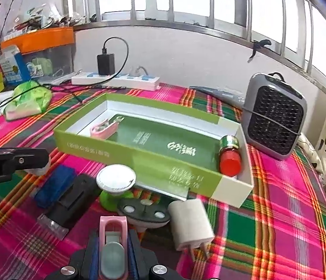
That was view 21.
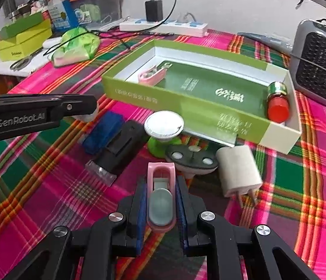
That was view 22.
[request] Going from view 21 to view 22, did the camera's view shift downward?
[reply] Yes
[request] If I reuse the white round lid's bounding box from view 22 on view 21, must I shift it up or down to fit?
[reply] Down
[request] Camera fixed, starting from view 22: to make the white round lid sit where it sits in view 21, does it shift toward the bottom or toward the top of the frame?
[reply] Toward the bottom
